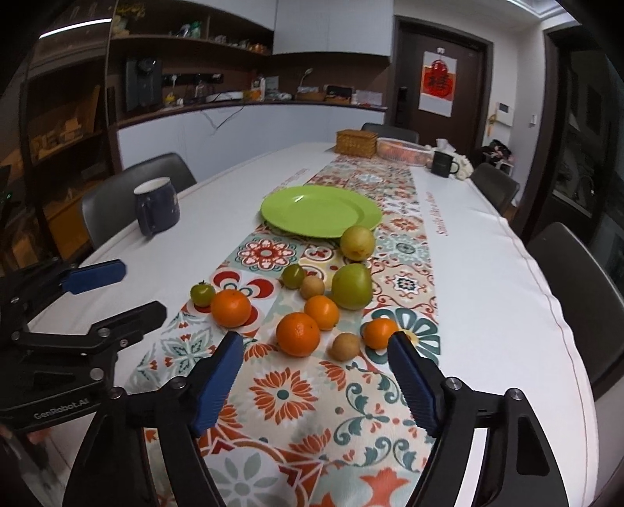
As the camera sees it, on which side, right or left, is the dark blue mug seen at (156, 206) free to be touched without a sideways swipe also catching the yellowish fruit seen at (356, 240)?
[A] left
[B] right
[A]

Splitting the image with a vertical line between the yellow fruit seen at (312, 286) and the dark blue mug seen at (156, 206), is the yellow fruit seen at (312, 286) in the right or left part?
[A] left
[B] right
[B]

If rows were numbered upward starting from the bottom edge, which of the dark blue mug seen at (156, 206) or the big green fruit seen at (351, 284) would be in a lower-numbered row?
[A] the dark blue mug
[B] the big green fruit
[B]

